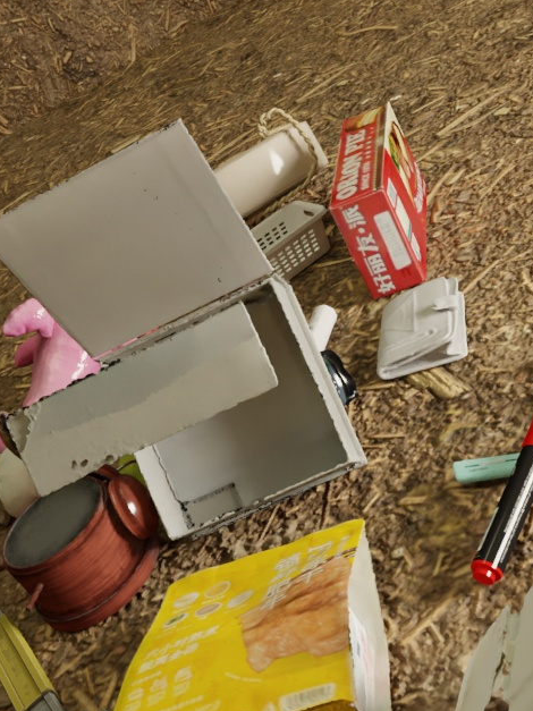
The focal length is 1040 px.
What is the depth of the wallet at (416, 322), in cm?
93.8
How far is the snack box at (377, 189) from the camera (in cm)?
110.0
